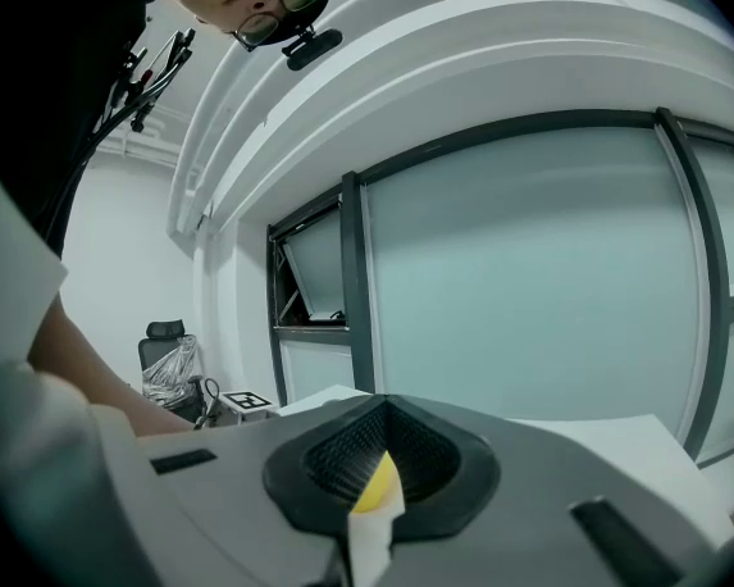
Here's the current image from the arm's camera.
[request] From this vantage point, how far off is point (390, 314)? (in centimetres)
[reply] It's roughly 89.9 centimetres from the lens.
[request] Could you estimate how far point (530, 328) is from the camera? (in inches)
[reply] Approximately 21.4 inches.
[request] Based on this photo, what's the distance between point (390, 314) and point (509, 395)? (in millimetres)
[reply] roughly 616 millimetres
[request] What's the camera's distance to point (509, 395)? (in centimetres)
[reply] Point (509, 395) sits about 58.1 centimetres away.
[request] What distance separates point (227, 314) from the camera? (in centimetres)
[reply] It's roughly 127.1 centimetres from the lens.
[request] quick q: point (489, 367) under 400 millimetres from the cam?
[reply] no
